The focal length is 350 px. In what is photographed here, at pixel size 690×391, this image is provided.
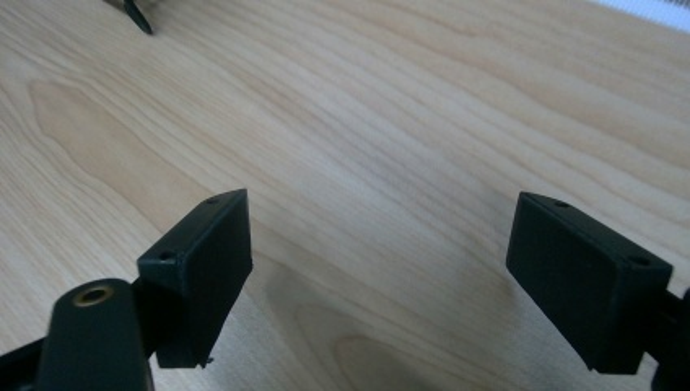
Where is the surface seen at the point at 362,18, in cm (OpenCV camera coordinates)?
(0.8, -8.0, 16.0)

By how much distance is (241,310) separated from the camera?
4.32 inches

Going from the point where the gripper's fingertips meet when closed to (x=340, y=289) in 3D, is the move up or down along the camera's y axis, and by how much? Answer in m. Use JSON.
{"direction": "down", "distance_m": 0.021}

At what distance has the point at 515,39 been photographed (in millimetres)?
147

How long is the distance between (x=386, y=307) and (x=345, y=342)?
0.02m

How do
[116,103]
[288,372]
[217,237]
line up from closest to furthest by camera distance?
[217,237] < [288,372] < [116,103]

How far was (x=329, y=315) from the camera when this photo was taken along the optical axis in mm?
107

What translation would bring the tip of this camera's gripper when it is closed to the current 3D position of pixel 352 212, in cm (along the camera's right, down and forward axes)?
(-0.6, -0.3, 0.8)

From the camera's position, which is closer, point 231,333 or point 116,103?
point 231,333

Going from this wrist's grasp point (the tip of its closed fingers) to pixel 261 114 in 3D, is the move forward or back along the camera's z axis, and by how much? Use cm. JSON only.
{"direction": "forward", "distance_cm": 2.9}

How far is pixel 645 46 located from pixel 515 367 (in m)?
0.14

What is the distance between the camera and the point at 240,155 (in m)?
0.13

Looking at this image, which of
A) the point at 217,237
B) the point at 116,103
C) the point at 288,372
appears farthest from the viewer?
the point at 116,103

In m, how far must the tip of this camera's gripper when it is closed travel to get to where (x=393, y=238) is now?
0.01

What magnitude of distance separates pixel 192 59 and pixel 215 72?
0.01 meters

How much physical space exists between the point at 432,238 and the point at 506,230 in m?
0.02

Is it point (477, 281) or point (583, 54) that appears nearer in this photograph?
point (477, 281)

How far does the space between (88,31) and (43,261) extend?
0.377ft

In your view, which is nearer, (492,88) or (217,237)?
(217,237)

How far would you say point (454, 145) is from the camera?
0.13m

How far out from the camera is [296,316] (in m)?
0.11

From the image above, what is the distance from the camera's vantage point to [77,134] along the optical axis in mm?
144

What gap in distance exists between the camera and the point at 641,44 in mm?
141

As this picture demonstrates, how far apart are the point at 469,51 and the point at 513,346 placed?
11.3cm

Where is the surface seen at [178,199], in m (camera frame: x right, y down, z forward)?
(-0.060, 0.001, 0.128)

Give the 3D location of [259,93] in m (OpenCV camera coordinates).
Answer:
(-0.035, -0.042, 0.146)

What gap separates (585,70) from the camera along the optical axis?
0.453 ft
